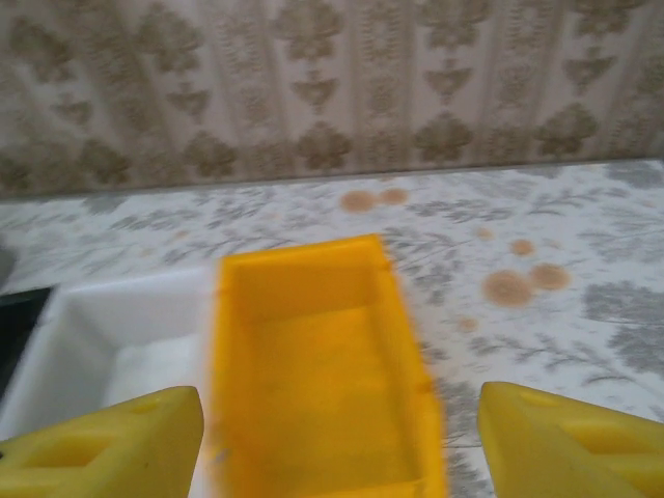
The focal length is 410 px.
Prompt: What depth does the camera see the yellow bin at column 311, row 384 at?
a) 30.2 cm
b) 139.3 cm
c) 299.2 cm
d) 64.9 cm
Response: a

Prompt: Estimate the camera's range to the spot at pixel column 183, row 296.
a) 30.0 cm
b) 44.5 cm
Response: a

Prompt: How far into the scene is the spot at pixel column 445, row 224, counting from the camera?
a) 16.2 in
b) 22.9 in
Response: a

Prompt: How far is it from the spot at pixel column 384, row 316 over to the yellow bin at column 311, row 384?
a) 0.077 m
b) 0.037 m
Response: a

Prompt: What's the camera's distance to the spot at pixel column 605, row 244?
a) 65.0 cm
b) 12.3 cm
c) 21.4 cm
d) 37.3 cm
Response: d

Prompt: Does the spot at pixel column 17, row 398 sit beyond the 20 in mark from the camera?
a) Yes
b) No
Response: b

